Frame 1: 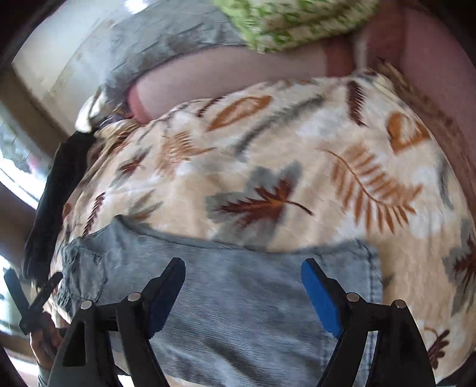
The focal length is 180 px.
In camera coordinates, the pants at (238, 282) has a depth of 0.191 m.
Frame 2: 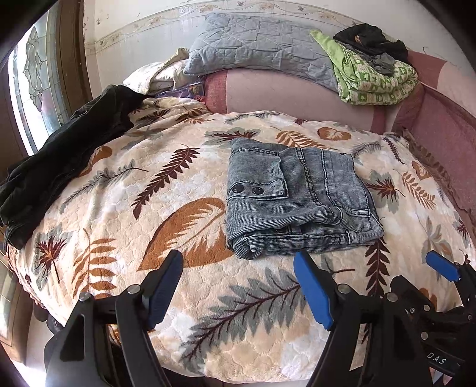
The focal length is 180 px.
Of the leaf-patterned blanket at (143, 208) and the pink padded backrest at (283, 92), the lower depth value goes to the leaf-patterned blanket.
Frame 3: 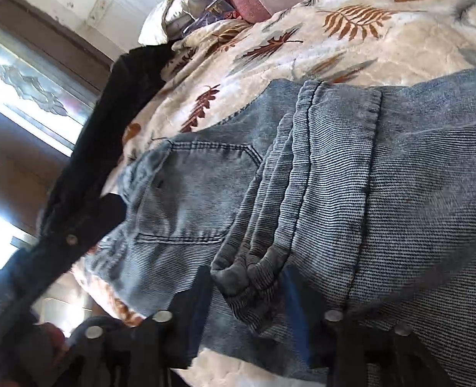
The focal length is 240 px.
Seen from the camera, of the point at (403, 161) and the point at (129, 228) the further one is the point at (129, 228).
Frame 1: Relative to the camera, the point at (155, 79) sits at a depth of 0.446 m.
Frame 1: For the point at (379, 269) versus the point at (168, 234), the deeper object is the point at (168, 234).
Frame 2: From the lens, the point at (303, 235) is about 0.185 m away.
